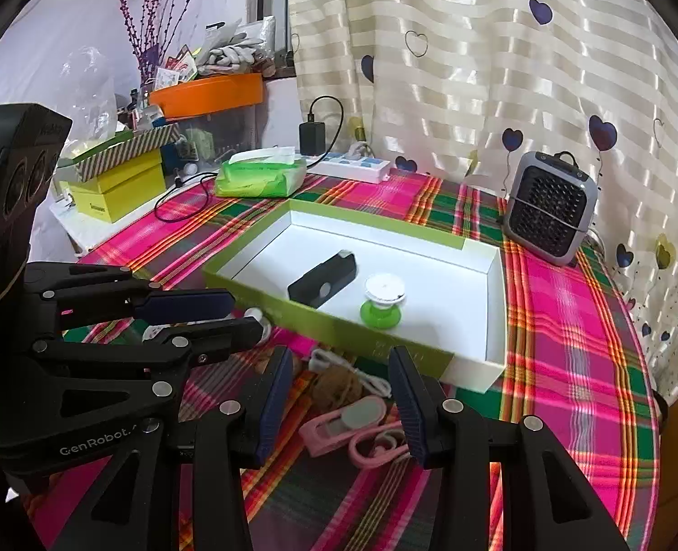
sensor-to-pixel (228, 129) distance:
539 mm
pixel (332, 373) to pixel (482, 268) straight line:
201 mm
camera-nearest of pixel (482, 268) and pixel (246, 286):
pixel (246, 286)
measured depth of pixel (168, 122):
483 mm
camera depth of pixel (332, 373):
157 mm
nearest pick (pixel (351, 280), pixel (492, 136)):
pixel (351, 280)
